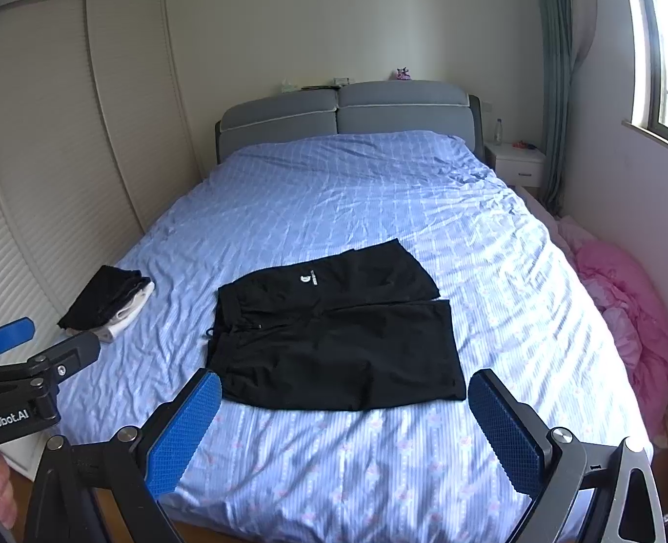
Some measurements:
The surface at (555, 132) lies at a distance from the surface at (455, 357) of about 6 feet.
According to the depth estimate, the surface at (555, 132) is 5 feet from the camera.
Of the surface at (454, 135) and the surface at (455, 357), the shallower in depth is the surface at (455, 357).
